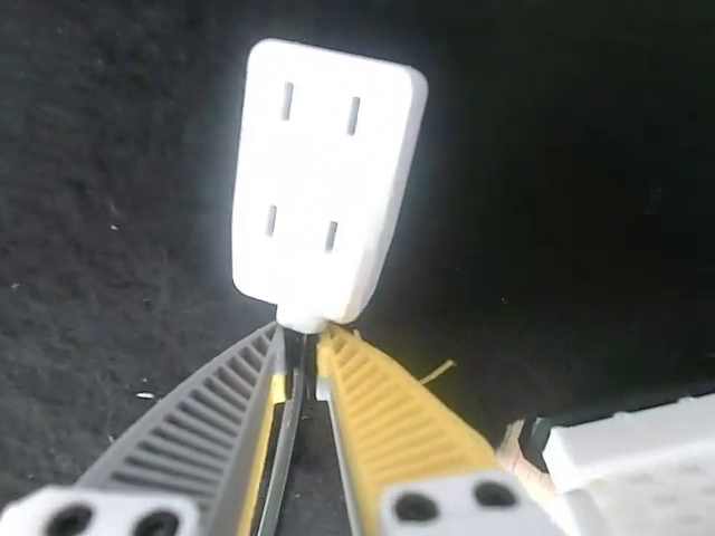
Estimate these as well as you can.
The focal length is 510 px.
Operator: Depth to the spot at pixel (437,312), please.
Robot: 12.4 centimeters
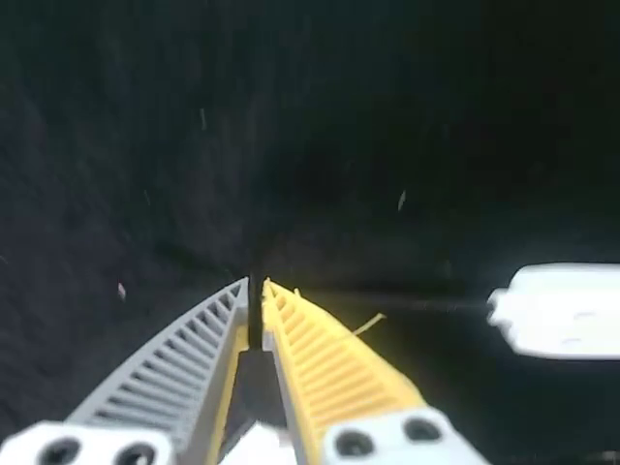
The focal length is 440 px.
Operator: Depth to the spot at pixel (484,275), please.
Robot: 16.1 centimeters
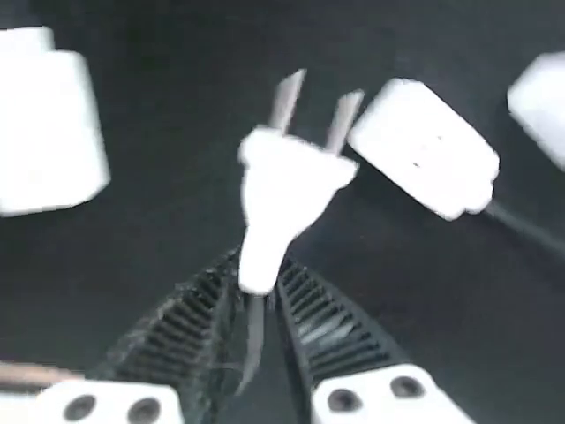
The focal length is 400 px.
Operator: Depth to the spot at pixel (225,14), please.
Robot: 13.6 centimeters
